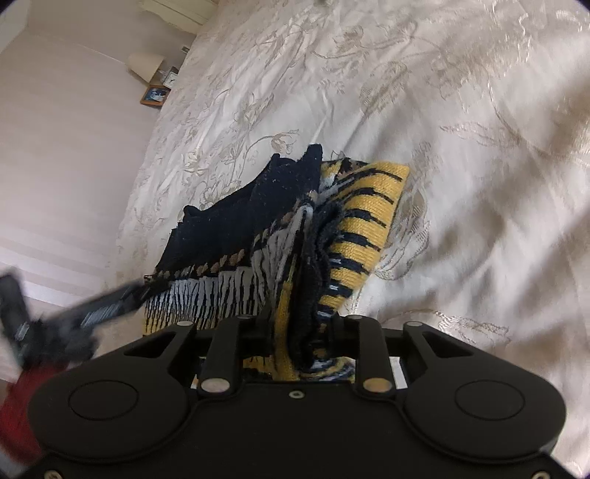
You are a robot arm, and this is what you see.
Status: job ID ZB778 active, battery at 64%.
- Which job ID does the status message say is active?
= The active job ID is ZB778.
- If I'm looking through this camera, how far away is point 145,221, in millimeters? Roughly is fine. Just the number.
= 573
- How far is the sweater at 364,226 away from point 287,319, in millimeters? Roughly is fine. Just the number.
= 51
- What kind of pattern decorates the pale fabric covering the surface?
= Swirling floral embroidery
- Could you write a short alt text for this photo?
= A black gripper reaches toward a bunched-up navy, yellow and white knit lying on a pale bedspread.
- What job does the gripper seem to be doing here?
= Handling or folding a garment
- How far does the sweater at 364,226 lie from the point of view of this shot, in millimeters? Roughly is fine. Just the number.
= 114
